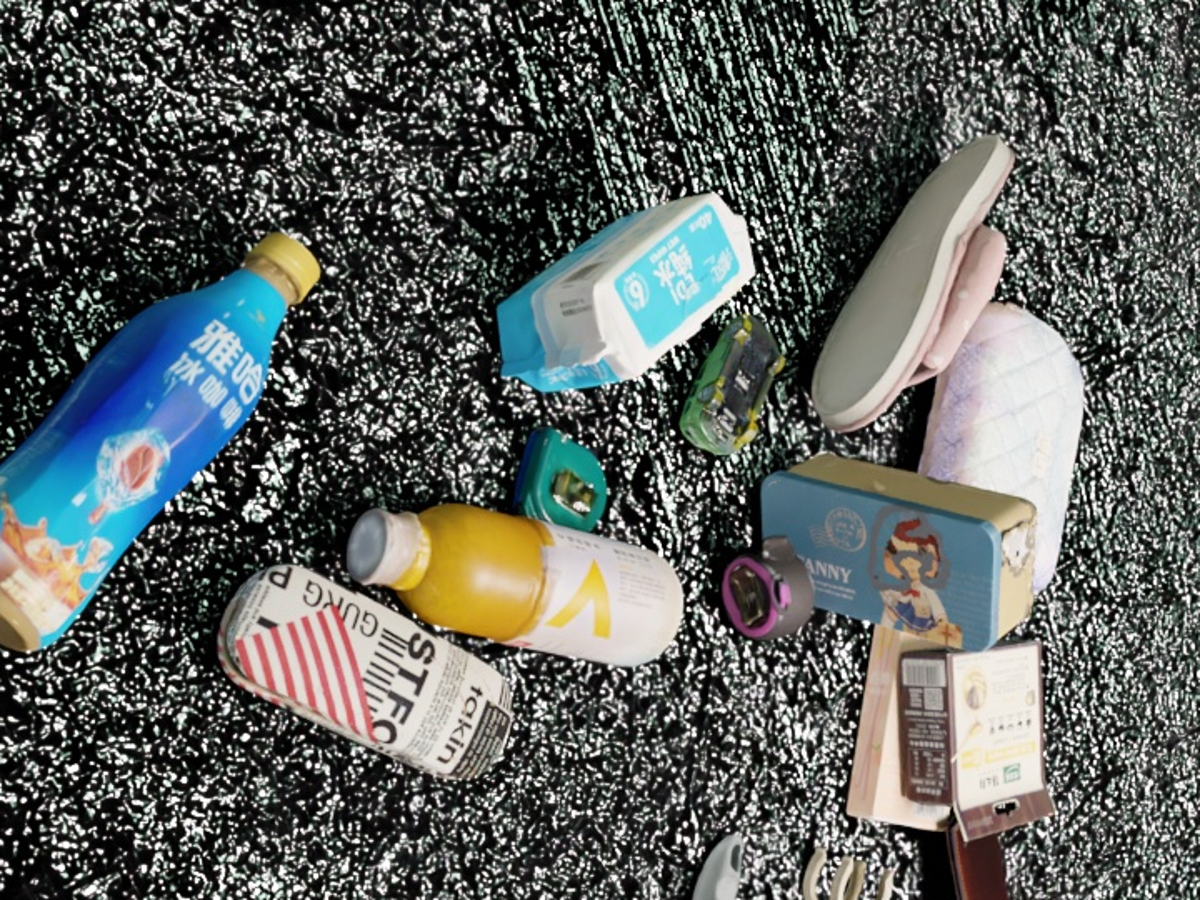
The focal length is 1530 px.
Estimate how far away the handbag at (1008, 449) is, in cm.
110.6
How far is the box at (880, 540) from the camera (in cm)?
94.6
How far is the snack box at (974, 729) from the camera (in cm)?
106.0
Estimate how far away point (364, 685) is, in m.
0.724
